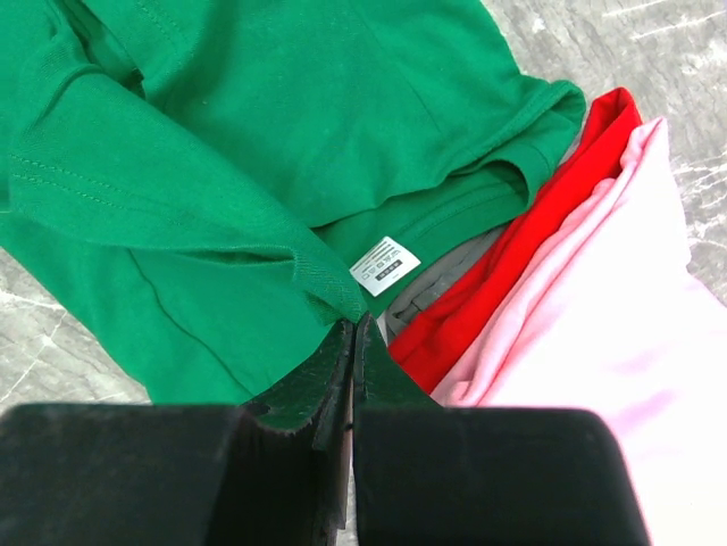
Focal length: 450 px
Okay, the spot at [476, 23] versus the spot at [274, 248]: which one's closer to the camera?
The spot at [274, 248]
What distance is the spot at [464, 334] from the camera at?
0.207 meters
I need the actual distance from the spot at [274, 248] to the spot at [250, 481], not the on-screen one.
0.122 meters
